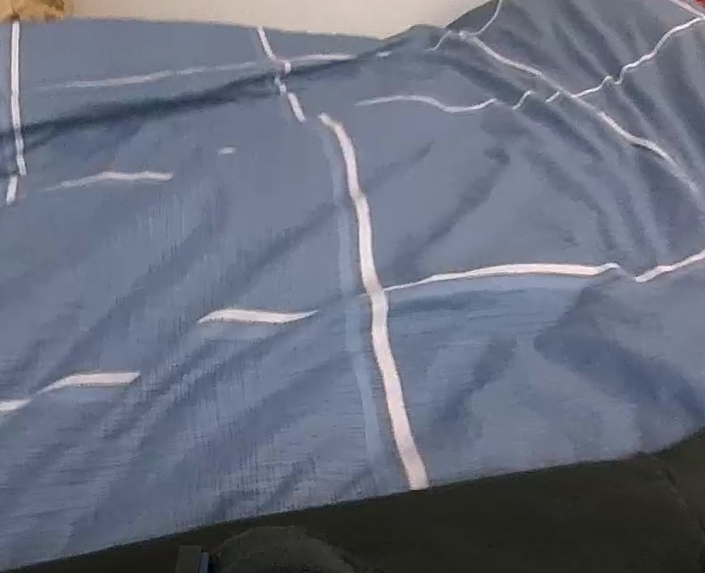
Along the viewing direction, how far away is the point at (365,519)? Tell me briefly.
In camera coordinates, the point at (365,519) has a depth of 20.6 centimeters.
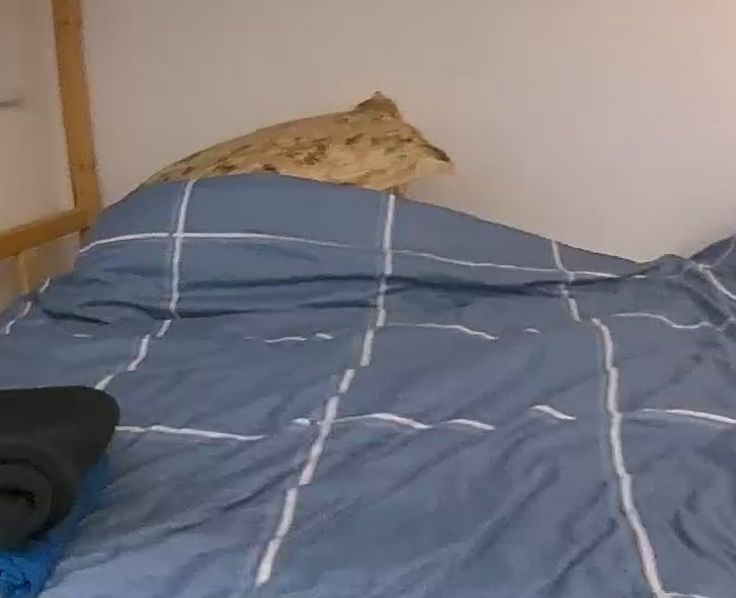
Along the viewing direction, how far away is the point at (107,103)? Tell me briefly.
In camera coordinates, the point at (107,103) has a depth of 146.7 centimeters.
